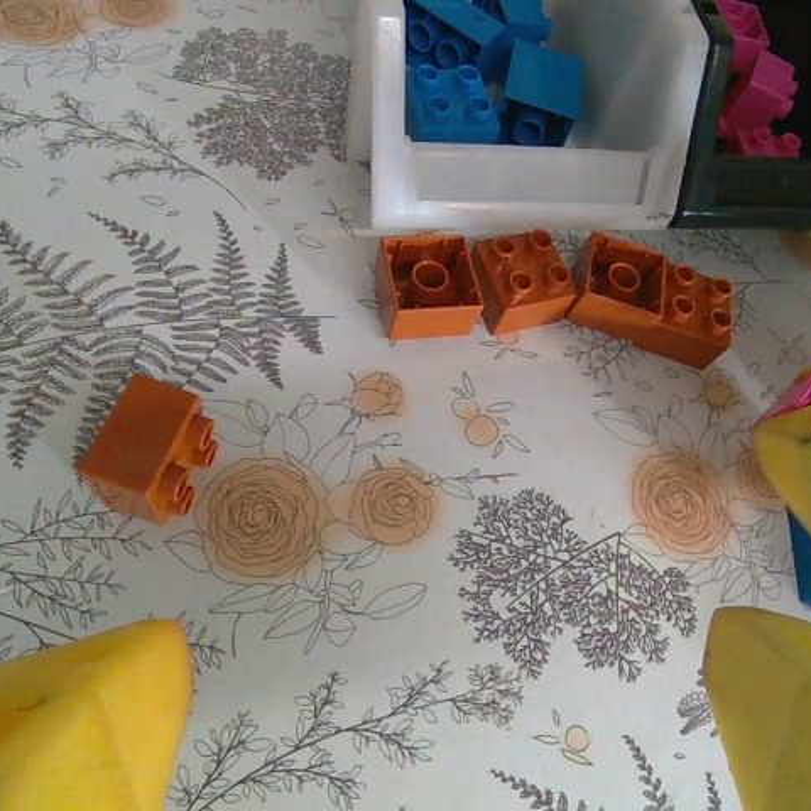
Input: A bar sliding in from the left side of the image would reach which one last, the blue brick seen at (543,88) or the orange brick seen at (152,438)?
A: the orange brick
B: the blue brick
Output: B
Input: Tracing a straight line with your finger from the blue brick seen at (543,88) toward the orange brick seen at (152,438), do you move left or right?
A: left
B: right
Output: A
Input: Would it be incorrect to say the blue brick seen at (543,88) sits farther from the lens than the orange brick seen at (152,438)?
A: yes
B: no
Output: B
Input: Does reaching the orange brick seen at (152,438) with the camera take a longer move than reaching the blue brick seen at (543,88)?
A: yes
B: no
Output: B
